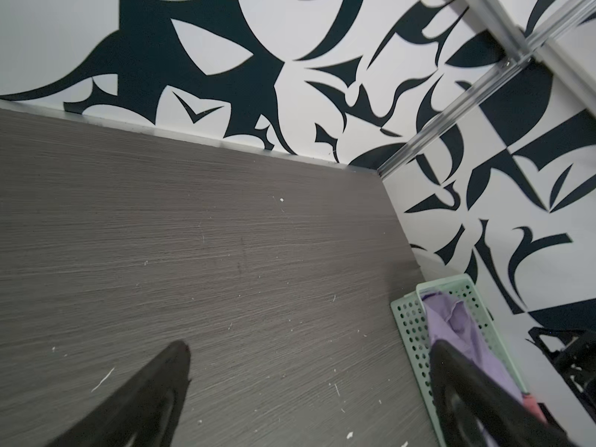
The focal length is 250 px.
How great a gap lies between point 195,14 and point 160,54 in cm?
7.6

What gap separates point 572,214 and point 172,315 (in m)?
0.743

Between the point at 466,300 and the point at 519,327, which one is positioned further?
the point at 466,300

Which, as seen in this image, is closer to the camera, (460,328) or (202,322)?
(202,322)

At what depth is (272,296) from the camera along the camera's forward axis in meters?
0.418

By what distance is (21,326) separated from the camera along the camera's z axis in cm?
26.4

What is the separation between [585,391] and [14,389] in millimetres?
620

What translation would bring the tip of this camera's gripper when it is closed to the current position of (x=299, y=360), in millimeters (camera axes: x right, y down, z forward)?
(1, 151, 299)

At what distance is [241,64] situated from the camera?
0.410 m

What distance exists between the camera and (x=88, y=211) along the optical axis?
1.099ft

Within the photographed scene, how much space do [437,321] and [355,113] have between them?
1.486ft

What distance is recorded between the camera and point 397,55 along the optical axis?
475mm

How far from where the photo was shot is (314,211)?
55.8cm

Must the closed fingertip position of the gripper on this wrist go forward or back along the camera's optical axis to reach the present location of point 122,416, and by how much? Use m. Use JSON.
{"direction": "back", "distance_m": 0.029}

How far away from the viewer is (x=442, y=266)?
69.2cm

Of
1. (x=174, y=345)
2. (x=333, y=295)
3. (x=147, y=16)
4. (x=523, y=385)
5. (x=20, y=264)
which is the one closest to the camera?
(x=174, y=345)

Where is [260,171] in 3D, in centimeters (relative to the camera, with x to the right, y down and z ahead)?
(-7.7, -10.3, 52.5)

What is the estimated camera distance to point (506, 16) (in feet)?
1.395

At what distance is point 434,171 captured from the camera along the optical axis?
70.5 cm

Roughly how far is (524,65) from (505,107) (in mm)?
84

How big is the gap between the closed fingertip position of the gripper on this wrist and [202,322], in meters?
0.294

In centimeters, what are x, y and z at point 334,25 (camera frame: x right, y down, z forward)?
(6.1, -30.3, 39.5)

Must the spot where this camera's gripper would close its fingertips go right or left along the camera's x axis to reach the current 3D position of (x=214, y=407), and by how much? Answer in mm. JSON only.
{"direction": "left", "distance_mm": 103}

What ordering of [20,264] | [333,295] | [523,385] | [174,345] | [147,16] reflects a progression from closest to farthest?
[174,345], [20,264], [147,16], [333,295], [523,385]

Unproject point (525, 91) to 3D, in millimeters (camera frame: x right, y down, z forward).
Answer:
(516, -280, 536)

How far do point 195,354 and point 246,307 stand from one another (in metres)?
0.088

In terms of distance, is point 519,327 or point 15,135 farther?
point 519,327
